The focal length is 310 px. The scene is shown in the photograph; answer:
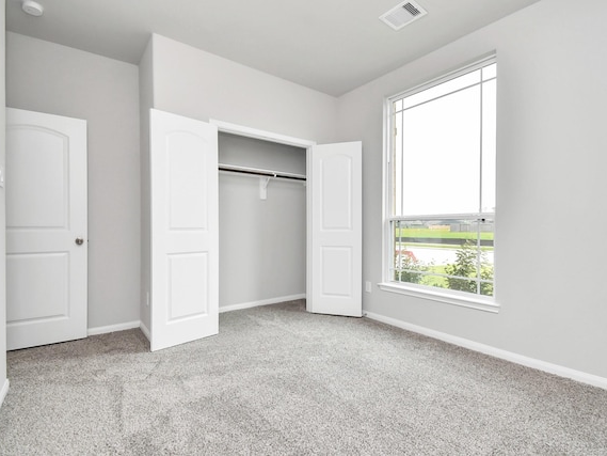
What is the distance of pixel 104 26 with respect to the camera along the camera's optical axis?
8.78 ft

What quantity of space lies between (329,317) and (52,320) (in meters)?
2.67

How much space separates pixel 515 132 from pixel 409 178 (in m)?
1.08

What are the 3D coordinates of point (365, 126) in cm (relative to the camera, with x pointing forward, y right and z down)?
(373, 75, -122)

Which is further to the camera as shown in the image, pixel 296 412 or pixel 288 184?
pixel 288 184

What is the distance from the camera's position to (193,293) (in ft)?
9.45

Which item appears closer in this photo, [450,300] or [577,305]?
[577,305]

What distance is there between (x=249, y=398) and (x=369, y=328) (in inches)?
65.7

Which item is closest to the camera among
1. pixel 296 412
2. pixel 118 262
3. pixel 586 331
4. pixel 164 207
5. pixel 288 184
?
pixel 296 412

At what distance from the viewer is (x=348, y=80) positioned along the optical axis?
12.0 feet

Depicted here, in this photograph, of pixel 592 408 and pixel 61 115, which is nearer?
pixel 592 408

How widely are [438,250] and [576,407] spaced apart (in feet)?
5.03

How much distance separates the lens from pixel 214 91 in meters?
3.16

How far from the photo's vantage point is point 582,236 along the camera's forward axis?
6.92ft

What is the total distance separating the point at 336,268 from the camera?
3712 mm

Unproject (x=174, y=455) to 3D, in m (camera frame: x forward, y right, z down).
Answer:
(1.43, -0.59, 1.04)

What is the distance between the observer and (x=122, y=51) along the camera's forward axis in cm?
307

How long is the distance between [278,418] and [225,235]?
253 cm

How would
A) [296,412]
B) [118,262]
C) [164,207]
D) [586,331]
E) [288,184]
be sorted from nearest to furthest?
1. [296,412]
2. [586,331]
3. [164,207]
4. [118,262]
5. [288,184]

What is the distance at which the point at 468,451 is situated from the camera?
56.8 inches

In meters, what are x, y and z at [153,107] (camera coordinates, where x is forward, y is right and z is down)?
(2.83, -1.35, -1.09)

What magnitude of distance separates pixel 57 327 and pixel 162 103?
2237mm

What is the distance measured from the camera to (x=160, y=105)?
2829 mm
